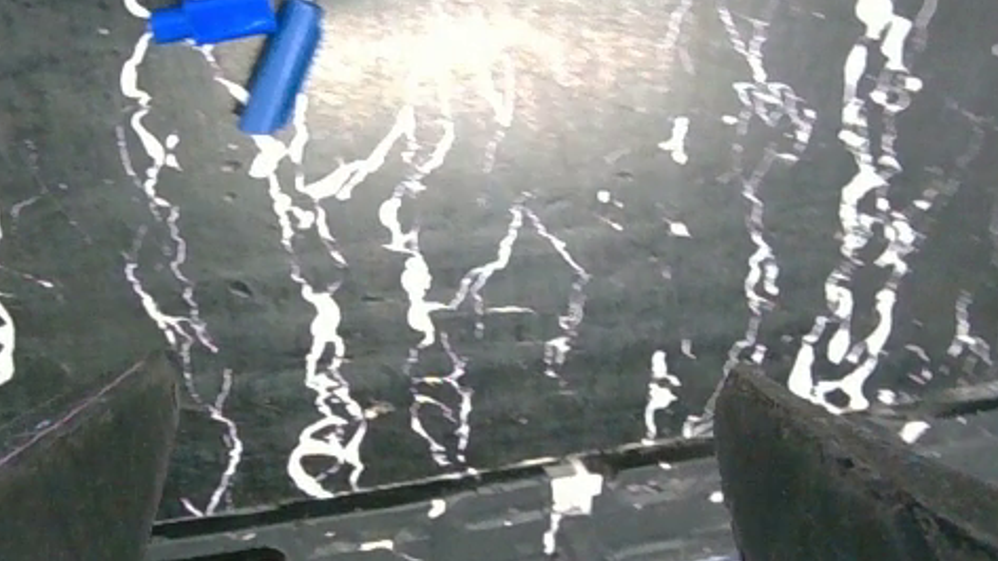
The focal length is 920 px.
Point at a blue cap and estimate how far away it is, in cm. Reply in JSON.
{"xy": [228, 15], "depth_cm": 25.3}
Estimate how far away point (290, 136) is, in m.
0.282
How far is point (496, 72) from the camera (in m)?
0.288
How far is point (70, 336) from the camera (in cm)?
29.5
